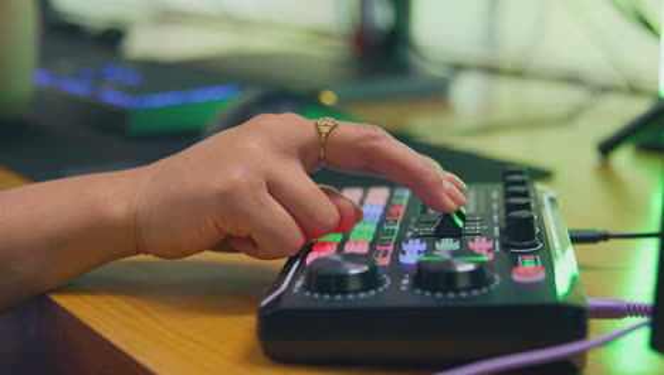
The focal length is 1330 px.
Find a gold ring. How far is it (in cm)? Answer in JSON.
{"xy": [324, 134], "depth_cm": 56.4}
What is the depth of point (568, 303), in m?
0.462
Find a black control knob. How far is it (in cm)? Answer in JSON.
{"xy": [450, 274], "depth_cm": 47.6}
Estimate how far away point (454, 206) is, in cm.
55.7
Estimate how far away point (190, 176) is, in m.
0.542
